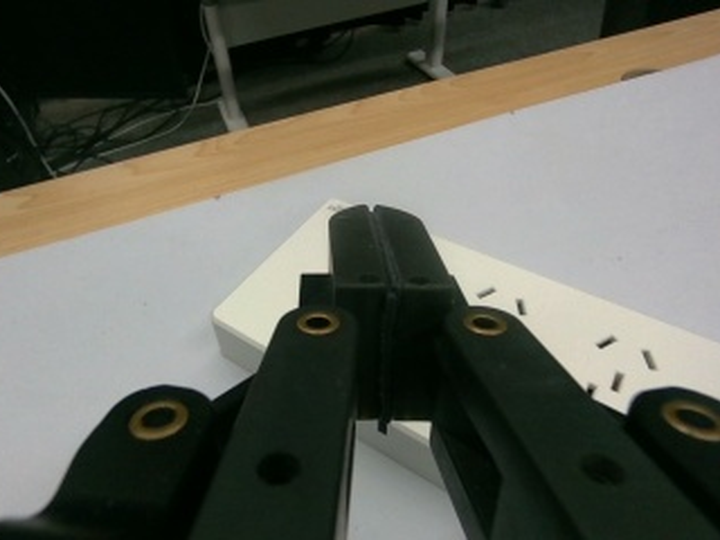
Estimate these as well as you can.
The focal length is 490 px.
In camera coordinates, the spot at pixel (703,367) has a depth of 16.7 centimeters.
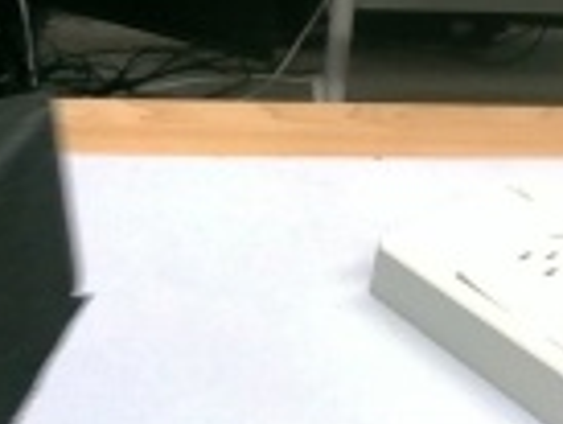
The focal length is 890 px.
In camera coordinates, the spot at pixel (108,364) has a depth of 32.5 centimeters.
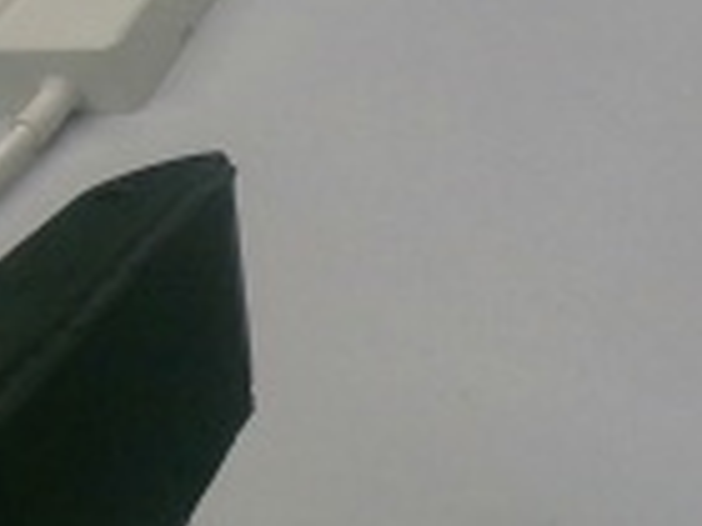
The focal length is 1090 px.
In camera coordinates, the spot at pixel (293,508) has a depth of 22.3 centimeters.
